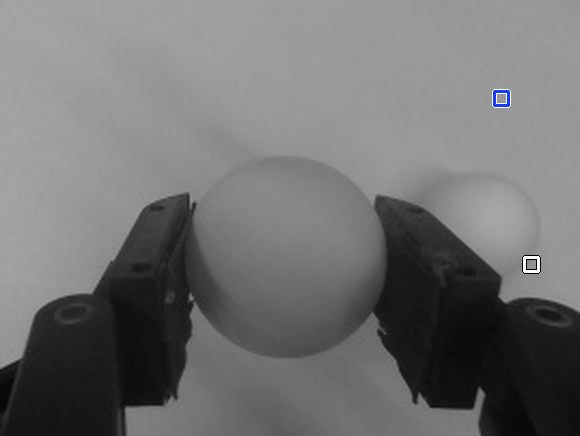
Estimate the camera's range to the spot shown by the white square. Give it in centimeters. 20.7 cm
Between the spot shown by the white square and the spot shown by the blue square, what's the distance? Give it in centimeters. 8.1 cm
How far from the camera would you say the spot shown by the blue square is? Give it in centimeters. 23.4 cm
